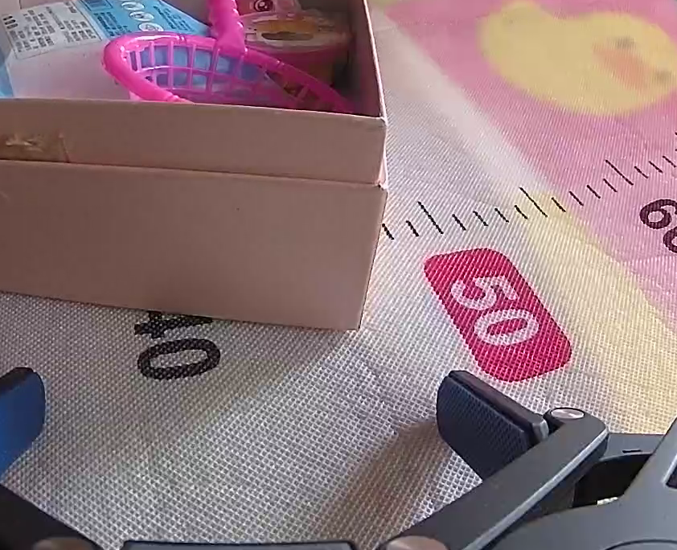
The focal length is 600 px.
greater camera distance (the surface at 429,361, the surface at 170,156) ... The surface at 429,361.
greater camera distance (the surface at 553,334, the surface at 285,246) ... The surface at 553,334.
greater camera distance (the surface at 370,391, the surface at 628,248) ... The surface at 628,248.
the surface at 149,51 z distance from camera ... 174 mm.
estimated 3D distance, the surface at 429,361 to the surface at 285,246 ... 55 mm.
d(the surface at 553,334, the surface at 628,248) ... 63 mm.
